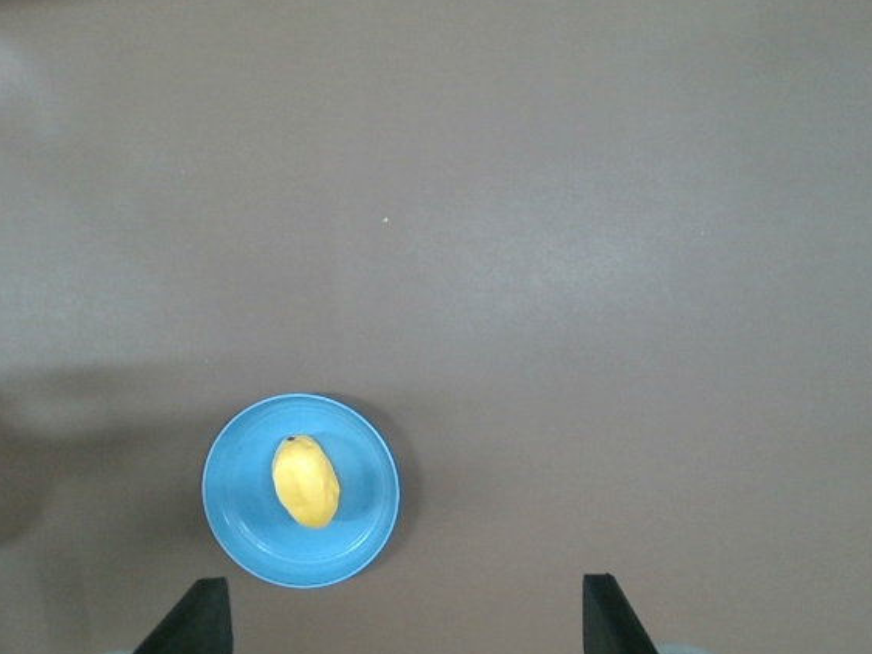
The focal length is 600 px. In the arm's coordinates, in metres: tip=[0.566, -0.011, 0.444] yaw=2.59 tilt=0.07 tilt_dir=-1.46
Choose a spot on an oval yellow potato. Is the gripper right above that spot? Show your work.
Oval yellow potato: at (307, 485)
Where the gripper would land: (450, 399)
Error right in the picture ≈ -0.129 m
Error up in the picture ≈ -0.070 m
Picture right, in the arm's axes = (cos(yaw), sin(yaw)) = (cos(2.59), sin(2.59)) = (-0.852, 0.524)
Picture up, in the arm's axes = (-sin(yaw), cos(yaw)) = (-0.524, -0.852)
Move = error right * picture right + error up * picture up = -0.129 * (-0.852, 0.524) + (-0.070) * (-0.524, -0.852) = (0.147, -0.008) m
Goal = tip + move = (0.566, -0.011) + (0.147, -0.008) = (0.713, -0.019) m
Length of the move = sqrt(0.147^2 + (-0.008)^2) = 0.147 m
Lined up (within 0.02 m)? 0.147 >= 0.02, so no
